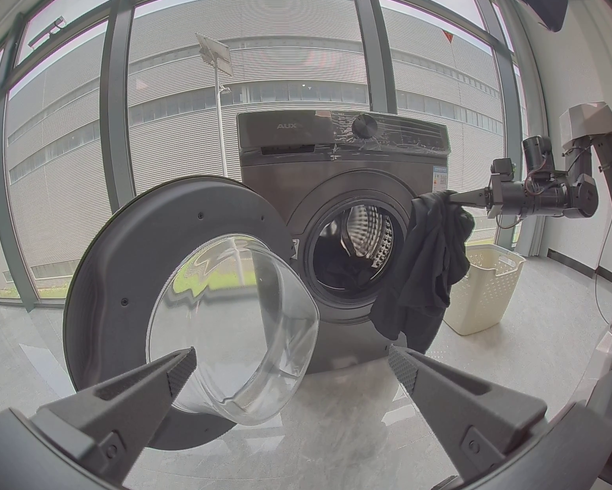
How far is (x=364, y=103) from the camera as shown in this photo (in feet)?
3.346

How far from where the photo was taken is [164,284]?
0.193 metres

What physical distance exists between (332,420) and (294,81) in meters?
1.472

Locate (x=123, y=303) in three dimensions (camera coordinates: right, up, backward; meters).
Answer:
(-0.176, -0.057, -0.148)

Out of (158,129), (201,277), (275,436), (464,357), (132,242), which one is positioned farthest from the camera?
(158,129)

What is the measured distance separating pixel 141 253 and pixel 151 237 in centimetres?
2.0

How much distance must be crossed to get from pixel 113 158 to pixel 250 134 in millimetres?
937

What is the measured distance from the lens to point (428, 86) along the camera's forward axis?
1.018 m

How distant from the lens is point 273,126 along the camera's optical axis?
0.411 metres

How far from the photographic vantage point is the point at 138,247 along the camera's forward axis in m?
0.163

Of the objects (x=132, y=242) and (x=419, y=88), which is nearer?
(x=132, y=242)

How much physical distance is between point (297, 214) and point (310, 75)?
3.091 ft

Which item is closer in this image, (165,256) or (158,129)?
(165,256)

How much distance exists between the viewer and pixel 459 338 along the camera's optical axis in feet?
2.580

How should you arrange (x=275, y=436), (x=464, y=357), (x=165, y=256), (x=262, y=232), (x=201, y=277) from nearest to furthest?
(x=165, y=256)
(x=201, y=277)
(x=262, y=232)
(x=275, y=436)
(x=464, y=357)

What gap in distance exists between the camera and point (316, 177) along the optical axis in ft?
1.543

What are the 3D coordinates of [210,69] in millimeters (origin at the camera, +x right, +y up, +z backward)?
(-482, 942, -810)

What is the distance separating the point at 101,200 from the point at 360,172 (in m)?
1.297

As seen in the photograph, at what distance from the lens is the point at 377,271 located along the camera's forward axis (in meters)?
0.687

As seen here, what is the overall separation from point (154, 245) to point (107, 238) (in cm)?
4.9

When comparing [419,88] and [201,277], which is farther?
[419,88]

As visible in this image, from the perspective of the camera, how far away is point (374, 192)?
519 mm

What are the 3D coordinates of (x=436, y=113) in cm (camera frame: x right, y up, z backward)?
(86.8, 85.5, -109.0)
